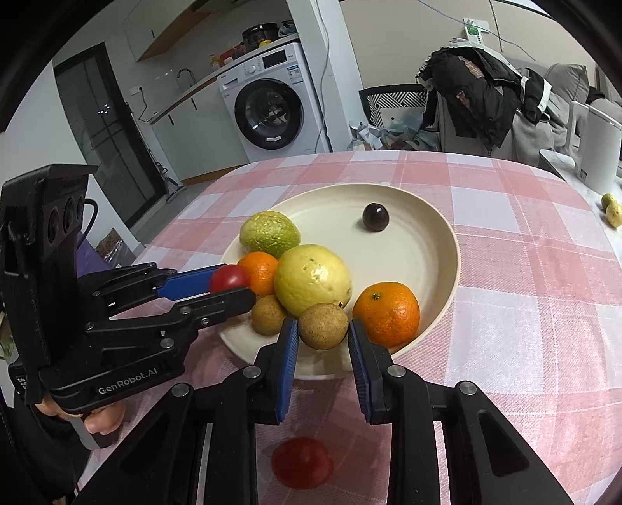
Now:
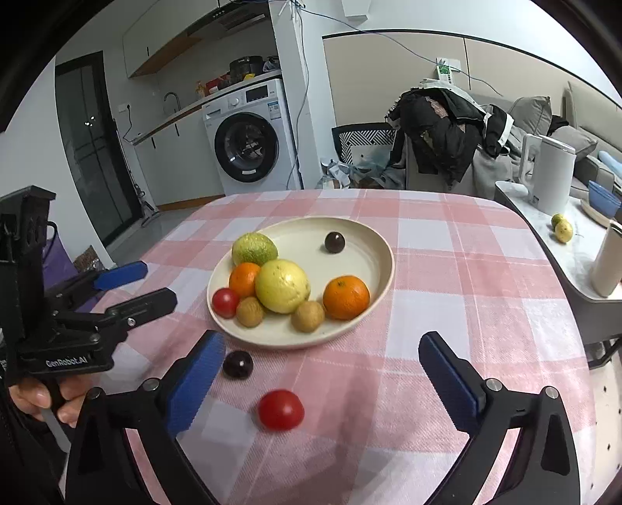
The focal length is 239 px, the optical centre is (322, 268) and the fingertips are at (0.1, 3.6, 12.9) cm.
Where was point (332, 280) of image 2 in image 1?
[368, 289]
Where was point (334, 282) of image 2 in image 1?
[370, 293]
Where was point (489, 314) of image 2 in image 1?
[567, 325]
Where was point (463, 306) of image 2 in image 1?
[537, 313]
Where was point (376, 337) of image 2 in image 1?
[433, 357]
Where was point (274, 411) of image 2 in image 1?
[291, 467]
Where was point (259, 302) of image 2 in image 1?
[278, 304]
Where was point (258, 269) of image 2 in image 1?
[274, 261]
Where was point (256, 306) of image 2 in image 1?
[274, 309]
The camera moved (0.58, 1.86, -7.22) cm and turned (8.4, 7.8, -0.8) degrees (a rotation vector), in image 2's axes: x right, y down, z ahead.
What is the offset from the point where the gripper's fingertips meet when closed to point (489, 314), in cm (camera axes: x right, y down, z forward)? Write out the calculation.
Same point in image 1: (567, 325)
Lens distortion: too large to triangulate
Estimated depth: about 20.4 cm
Right of the camera: about 17.7 cm
Down from the camera: about 4.9 cm
From the fingertips = (right, down, depth) - fingertips = (17.7, 4.9, 20.4) - (0.1, 3.6, 12.9) = (17.6, 1.3, 7.5) cm
Is that point where the fingertips would close? no
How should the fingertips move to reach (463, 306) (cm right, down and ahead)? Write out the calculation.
Same point in image 1: (537, 313)
Lens distortion: too large to triangulate
Estimated depth: about 22.1 cm
Right of the camera: about 15.1 cm
Down from the camera: about 4.1 cm
From the fingertips = (right, down, depth) - fingertips = (15.1, 4.1, 22.1) - (0.1, 3.6, 12.9) = (15.0, 0.5, 9.2) cm
Is that point where the fingertips would close? no
